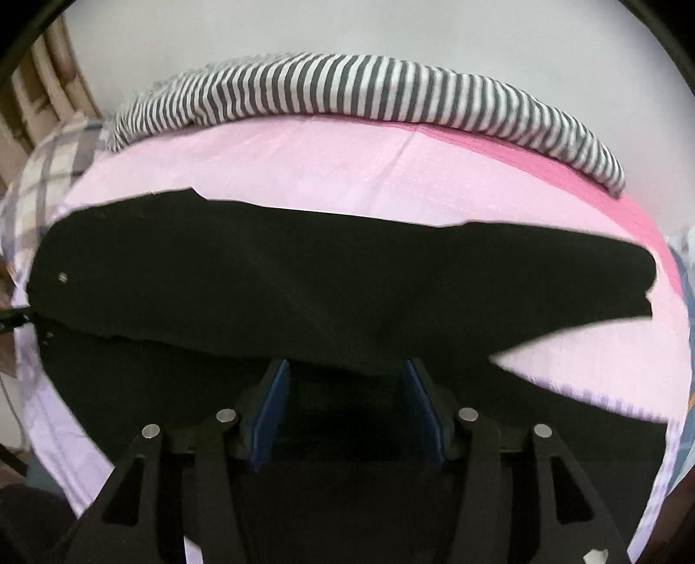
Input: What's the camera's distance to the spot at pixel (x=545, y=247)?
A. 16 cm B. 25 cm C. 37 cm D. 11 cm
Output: A. 16 cm
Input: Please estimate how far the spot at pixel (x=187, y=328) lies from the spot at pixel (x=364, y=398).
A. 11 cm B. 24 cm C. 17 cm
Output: A. 11 cm
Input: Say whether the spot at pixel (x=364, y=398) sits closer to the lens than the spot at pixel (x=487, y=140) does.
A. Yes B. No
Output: A. Yes
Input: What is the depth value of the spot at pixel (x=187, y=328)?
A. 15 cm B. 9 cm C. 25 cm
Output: A. 15 cm
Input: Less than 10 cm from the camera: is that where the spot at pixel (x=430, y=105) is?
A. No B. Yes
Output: A. No
